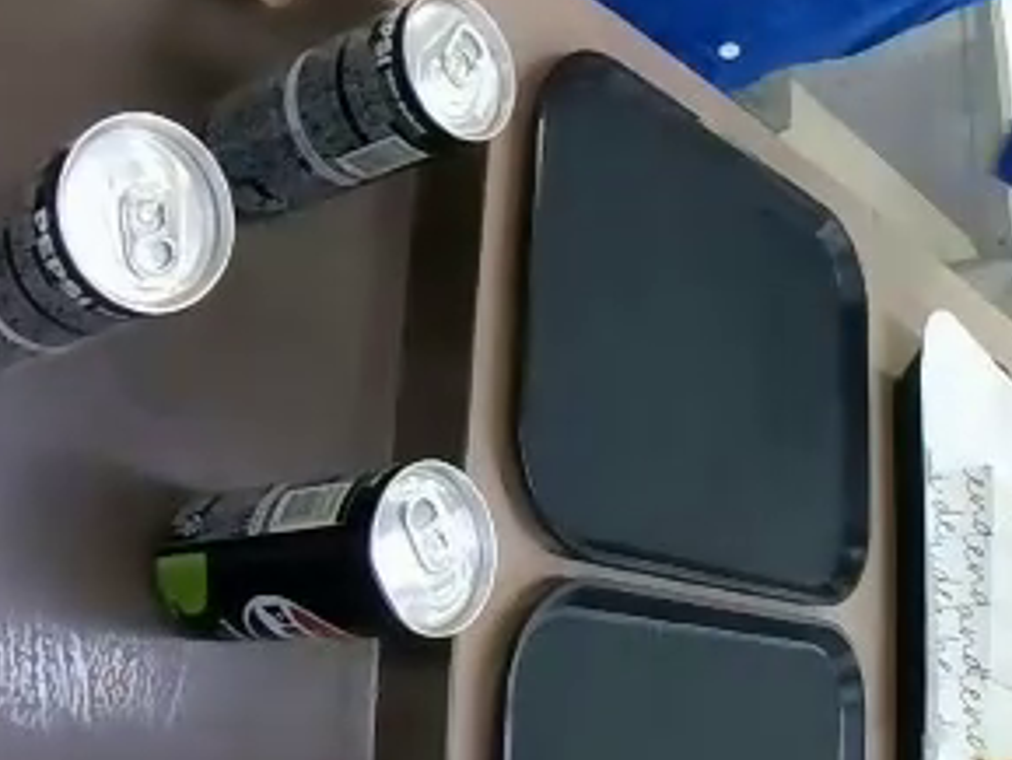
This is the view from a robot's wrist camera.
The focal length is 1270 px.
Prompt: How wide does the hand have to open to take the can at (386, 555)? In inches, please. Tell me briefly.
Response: The can at (386, 555) is roughly 1.8 inches across.

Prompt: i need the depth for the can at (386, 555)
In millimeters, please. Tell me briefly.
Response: The depth of the can at (386, 555) is 351 millimeters.

